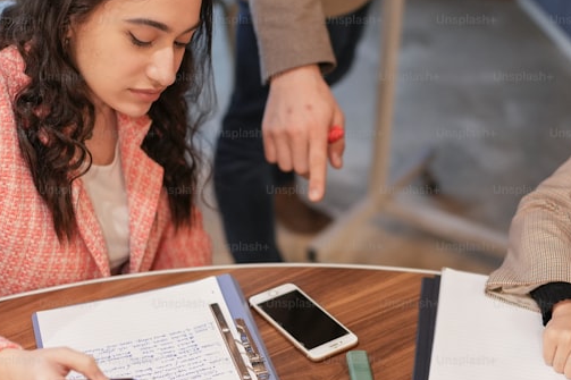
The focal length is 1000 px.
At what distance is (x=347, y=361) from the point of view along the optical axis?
3.86ft

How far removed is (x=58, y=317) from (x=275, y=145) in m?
0.44

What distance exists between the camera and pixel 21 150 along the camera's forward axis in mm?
1339

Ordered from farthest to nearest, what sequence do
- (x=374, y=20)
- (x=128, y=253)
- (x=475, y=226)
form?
(x=374, y=20), (x=475, y=226), (x=128, y=253)

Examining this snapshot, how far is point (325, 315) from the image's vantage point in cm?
125

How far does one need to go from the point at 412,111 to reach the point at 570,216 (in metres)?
2.00

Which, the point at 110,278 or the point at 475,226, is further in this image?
the point at 475,226

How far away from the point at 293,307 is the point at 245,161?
91 cm

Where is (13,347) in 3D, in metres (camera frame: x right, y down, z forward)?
(-0.29, 0.17, 1.09)

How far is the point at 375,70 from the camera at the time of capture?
364cm

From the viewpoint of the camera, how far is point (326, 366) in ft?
3.86

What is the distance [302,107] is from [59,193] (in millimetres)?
374

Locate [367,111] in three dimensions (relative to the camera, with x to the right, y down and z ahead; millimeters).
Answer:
(276, -264, 3374)

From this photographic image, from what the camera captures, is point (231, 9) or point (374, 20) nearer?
point (231, 9)

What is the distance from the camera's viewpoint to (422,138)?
127 inches

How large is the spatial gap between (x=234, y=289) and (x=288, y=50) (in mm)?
454

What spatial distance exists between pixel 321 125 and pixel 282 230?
1334 millimetres

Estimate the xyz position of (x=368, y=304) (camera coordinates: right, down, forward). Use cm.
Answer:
(11, 15, 128)

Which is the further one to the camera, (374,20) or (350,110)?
(374,20)

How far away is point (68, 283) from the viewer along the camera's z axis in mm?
1416

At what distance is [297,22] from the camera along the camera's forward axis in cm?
159

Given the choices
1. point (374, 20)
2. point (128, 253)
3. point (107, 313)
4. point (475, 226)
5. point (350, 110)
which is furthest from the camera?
point (374, 20)

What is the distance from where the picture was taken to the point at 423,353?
1.19 metres
